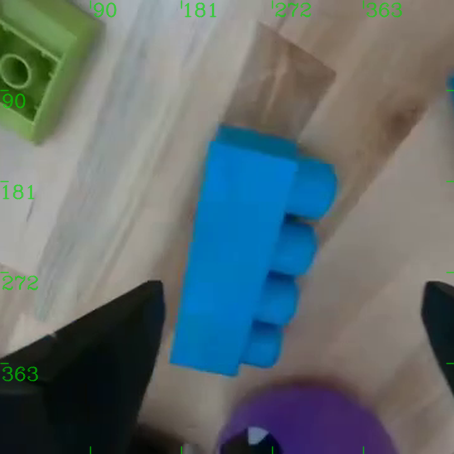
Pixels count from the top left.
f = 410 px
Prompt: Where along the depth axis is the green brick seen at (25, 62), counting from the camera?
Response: About 16.1 centimeters.

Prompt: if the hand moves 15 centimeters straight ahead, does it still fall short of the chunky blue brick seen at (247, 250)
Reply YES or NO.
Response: NO

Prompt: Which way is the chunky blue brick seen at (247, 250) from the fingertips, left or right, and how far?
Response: 1.6 centimeters left to line up with the chunky blue brick seen at (247, 250).

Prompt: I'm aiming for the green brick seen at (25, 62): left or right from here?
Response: Left, as far as I can tell.

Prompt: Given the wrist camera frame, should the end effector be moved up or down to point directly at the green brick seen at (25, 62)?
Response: It has to go up to point at the green brick seen at (25, 62).

